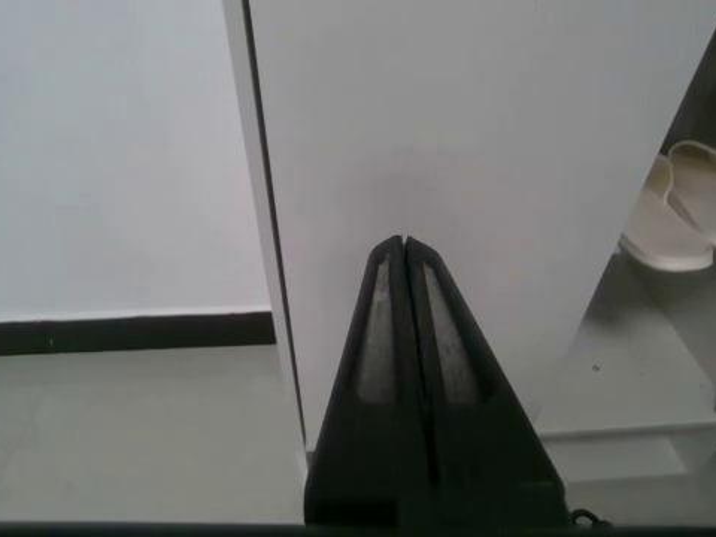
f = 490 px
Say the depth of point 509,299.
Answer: The camera is 37.5 centimetres from point 509,299.
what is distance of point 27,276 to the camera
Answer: It's roughly 69.0 centimetres from the lens.
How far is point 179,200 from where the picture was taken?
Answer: Depth: 62.2 centimetres.
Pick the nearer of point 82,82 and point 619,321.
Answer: Point 82,82, by the look of it.
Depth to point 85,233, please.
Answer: About 64.8 centimetres.
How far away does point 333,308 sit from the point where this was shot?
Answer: Close to 36.0 centimetres.
